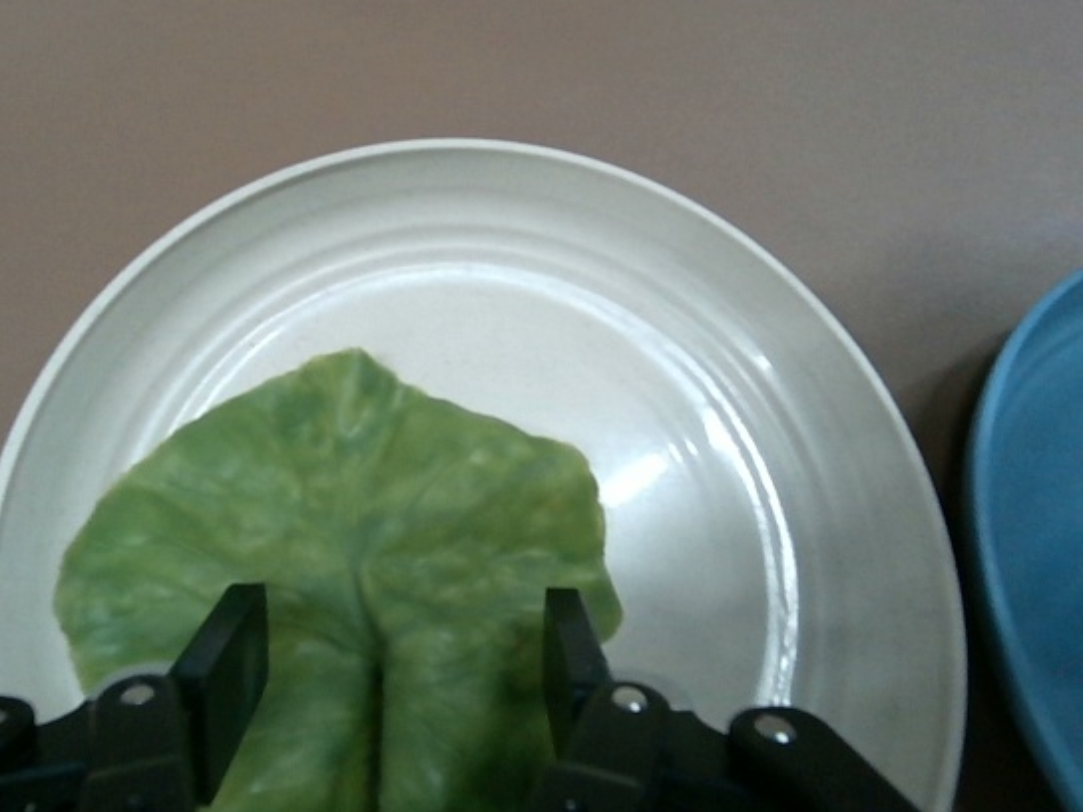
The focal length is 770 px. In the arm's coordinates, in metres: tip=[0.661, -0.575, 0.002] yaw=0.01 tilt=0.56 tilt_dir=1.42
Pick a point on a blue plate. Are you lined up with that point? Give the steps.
Blue plate: at (1028, 430)
Spot straight below the gripper: (403, 646)
Offset right in the picture ≈ 0.160 m
Offset up in the picture ≈ 0.049 m
Picture right, in the arm's axes = (cos(yaw), sin(yaw)) = (cos(0.01), sin(0.01)) = (1.000, 0.010)
Picture up, in the arm's axes = (-sin(yaw), cos(yaw)) = (-0.010, 1.000)
Move = offset right * picture right + offset up * picture up = 0.160 * (1.000, 0.010) + 0.049 * (-0.010, 1.000) = (0.160, 0.051) m
Target = tip + move = (0.661, -0.575) + (0.160, 0.051) = (0.821, -0.524) m
Distance to move = sqrt(0.160^2 + 0.051^2) = 0.168 m
Lined up (within 0.02 m)? 0.168 >= 0.02, so no
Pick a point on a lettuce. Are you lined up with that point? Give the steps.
Lettuce: at (403, 524)
Spot straight below the gripper: (403, 646)
Offset right in the picture ≈ -0.001 m
Offset up in the picture ≈ 0.021 m
Picture right, in the arm's axes = (cos(yaw), sin(yaw)) = (cos(0.01), sin(0.01)) = (1.000, 0.010)
Picture up, in the arm's axes = (-sin(yaw), cos(yaw)) = (-0.010, 1.000)
Move = offset right * picture right + offset up * picture up = -0.001 * (1.000, 0.010) + 0.021 * (-0.010, 1.000) = (-0.001, 0.021) m
Target = tip + move = (0.661, -0.575) + (-0.001, 0.021) = (0.660, -0.554) m
Distance to move = sqrt((-0.001)^2 + 0.021^2) = 0.021 m
Lined up (within 0.02 m)? 0.021 >= 0.02, so no
